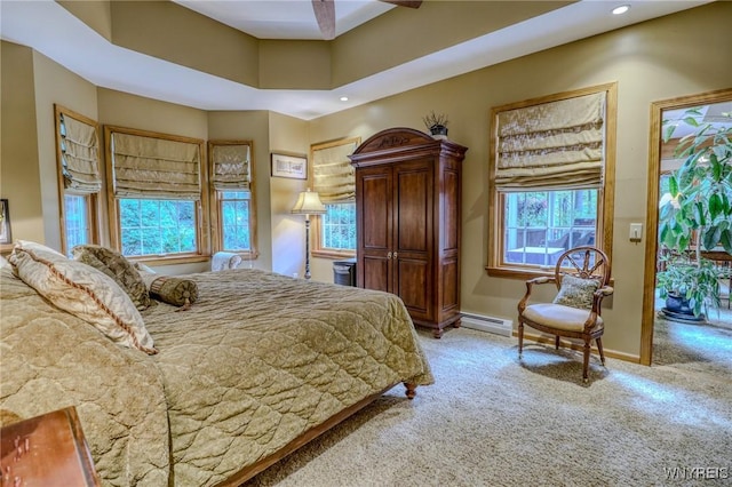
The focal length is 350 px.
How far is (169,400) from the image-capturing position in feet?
4.25

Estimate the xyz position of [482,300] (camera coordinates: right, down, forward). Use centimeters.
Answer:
(126, 62, 385)

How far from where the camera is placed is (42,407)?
107 centimetres

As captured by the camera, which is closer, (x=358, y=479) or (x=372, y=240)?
(x=358, y=479)

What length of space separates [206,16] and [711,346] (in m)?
5.90

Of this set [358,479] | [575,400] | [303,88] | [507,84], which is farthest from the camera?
[303,88]

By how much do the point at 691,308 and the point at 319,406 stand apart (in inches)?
186

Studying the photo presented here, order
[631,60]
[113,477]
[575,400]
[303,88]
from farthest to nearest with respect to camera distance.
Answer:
1. [303,88]
2. [631,60]
3. [575,400]
4. [113,477]

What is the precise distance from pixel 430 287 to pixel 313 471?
2.18 meters

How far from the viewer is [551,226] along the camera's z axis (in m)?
3.53

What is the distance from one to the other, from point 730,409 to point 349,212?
413 cm

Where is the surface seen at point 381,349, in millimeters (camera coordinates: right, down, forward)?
(95, 648, 2172)

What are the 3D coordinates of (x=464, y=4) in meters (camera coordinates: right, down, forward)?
(0.87, -2.12, 3.13)

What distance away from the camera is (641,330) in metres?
2.98

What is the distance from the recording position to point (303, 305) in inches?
82.7

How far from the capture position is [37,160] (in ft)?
10.3

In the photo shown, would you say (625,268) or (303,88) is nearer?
(625,268)

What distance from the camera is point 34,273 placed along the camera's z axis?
51.6 inches

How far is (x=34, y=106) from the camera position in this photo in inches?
122

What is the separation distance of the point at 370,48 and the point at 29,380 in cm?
389

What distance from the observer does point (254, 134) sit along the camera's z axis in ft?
16.2

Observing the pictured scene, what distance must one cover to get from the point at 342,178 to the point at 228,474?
399 cm

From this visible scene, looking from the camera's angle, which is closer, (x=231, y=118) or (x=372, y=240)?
(x=372, y=240)
